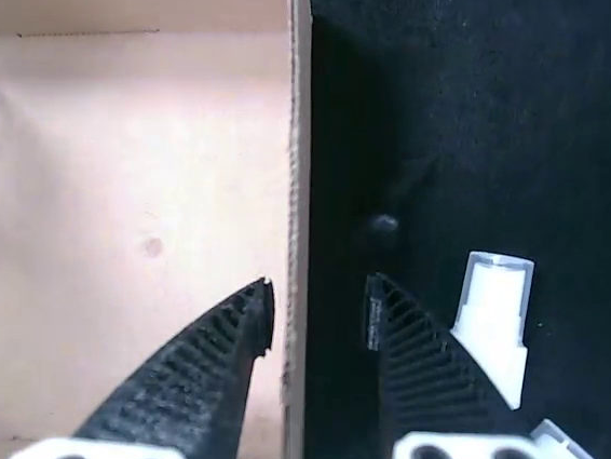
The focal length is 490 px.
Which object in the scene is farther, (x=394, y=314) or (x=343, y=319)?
(x=343, y=319)

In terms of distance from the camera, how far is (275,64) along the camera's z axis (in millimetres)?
153

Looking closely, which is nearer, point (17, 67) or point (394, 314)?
point (394, 314)

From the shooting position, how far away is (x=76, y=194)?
16.1 centimetres

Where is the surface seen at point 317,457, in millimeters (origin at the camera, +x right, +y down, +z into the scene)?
(4, 72, 154)

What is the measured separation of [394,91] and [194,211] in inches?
2.87

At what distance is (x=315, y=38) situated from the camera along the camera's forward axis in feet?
0.503

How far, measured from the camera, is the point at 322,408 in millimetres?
153

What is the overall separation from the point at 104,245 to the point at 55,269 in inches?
0.73

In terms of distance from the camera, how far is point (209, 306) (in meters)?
0.156

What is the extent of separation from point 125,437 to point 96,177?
0.330ft

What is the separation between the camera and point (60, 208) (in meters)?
0.162

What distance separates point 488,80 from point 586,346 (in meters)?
0.085

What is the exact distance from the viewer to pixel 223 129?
15.5cm

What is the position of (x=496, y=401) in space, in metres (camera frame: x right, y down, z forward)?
(0.035, 0.032, 0.091)

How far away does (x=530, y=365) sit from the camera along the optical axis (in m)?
0.147

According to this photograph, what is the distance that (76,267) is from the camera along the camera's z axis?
6.34 inches

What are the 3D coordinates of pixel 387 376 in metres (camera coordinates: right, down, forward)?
(0.016, 0.030, 0.099)

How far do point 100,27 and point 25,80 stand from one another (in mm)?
32

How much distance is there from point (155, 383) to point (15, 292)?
0.316 ft
